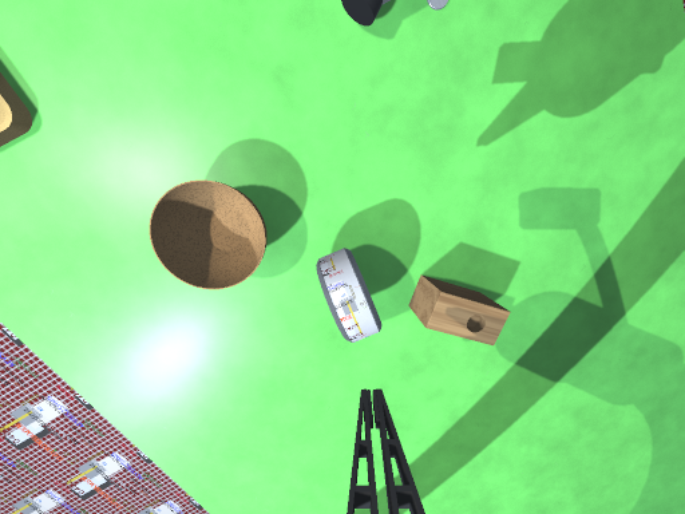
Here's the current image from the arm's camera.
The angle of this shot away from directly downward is 15 deg.
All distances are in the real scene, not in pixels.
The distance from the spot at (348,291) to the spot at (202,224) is 0.164m.
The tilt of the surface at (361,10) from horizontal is 89 deg.
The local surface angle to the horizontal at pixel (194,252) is 54 deg.
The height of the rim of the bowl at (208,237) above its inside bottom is 0.047m.
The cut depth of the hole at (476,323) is 0.010m.
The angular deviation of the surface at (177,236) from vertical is 28 deg.
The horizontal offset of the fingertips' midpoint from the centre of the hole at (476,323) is 0.136m.
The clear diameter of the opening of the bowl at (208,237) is 0.091m.
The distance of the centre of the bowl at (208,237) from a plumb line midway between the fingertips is 0.127m.
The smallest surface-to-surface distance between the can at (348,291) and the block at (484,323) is 0.045m.
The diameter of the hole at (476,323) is 0.020m.
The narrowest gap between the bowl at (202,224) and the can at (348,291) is 0.047m.
